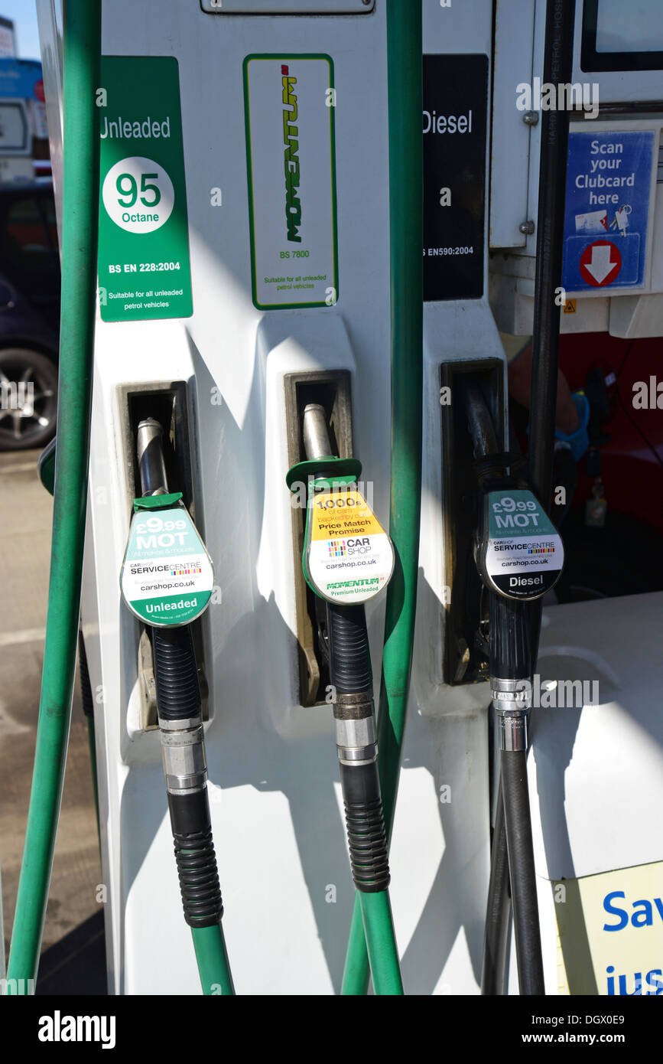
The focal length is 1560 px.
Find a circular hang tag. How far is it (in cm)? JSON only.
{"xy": [346, 548], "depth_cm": 148.0}
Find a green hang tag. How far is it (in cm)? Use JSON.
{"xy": [166, 567], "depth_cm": 146.2}
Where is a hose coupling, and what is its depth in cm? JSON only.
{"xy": [184, 755], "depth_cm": 151.5}
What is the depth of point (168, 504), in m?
1.503
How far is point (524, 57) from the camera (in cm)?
159.1
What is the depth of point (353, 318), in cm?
161.6
